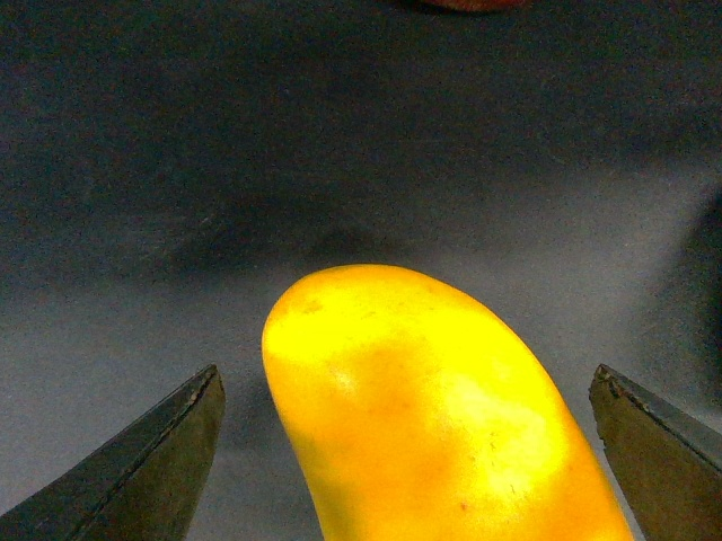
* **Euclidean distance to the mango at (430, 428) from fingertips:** 0.021 metres.
